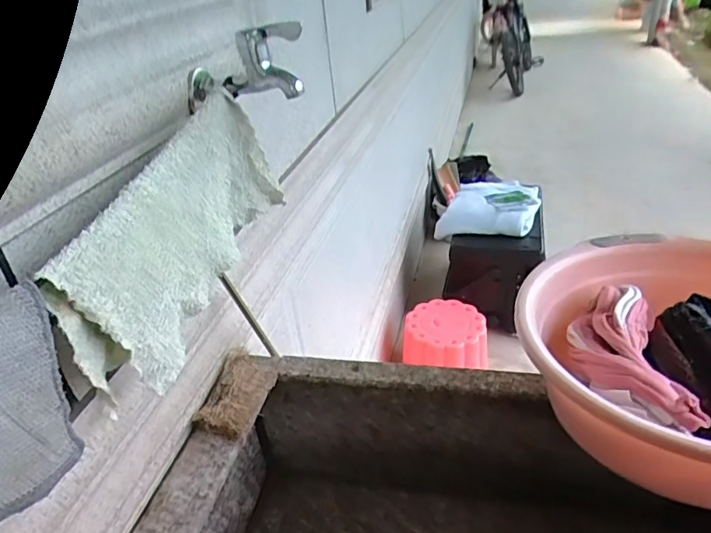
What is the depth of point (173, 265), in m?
0.451
